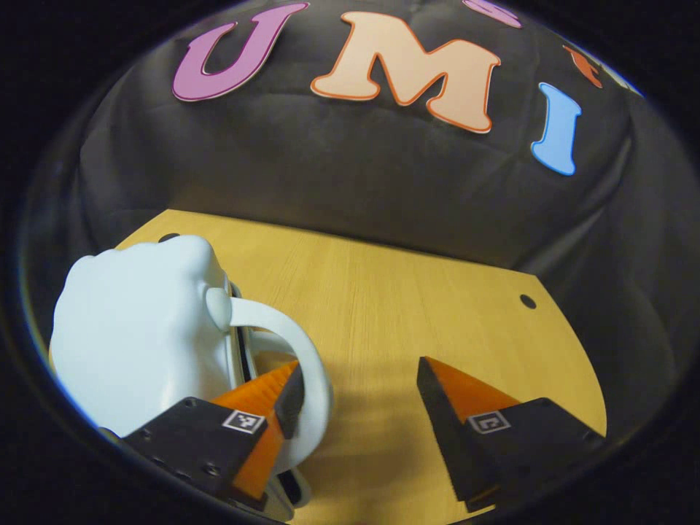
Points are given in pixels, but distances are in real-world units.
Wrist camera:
- How far would I have to move to get from point <281, 222> to point <241, 421> in a straight line? Round it.
- About 49 centimetres.
- What depth does the camera see point <281, 222> at? Round it.
- About 51 centimetres.
- how far away is point <355, 177> from the camera in this shot
Round it.
- About 42 centimetres.
- How much is the distance from point <324, 110> to point <355, 177>? Round it.
- About 16 centimetres.
- Point <324, 110> and point <360, 360>: which is further from the camera?
- Point <324, 110>.
- When you look at this photo, can you tell me which of the two, point <241, 421> or point <367, 354>, is positioned farther away from the camera that took it?
- Point <367, 354>.
